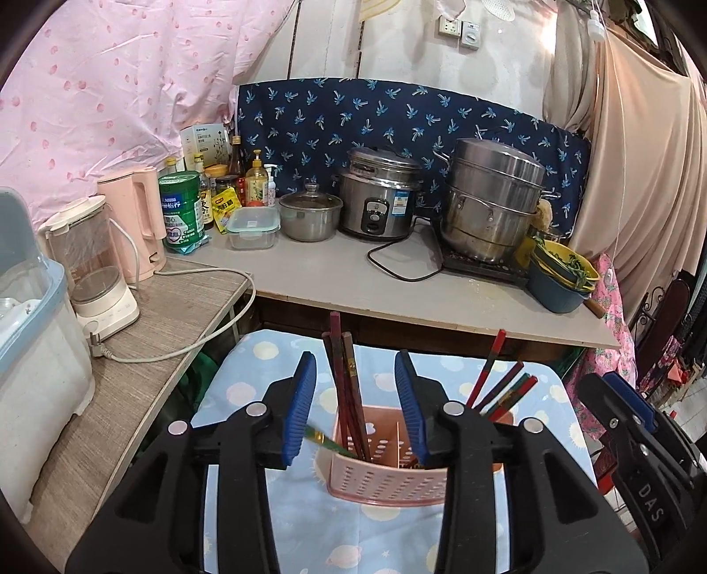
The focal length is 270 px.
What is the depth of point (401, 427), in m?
0.251
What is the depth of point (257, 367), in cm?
43.1
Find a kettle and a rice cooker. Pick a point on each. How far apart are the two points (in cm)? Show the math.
Kettle: at (131, 192), depth ≈ 37.7 cm
Rice cooker: at (381, 182), depth ≈ 70.4 cm
Gap across the image ≈ 52.3 cm
Depth gap = 70.4 - 37.7 = 32.7 cm
Total distance = √(gap across the image² + depth gap²) = √(52.3² + 32.7²) = 61.7 cm
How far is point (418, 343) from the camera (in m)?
0.646
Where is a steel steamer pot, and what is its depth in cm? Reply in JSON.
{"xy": [494, 182], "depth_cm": 57.2}
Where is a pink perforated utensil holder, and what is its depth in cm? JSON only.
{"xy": [379, 483], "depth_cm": 21.3}
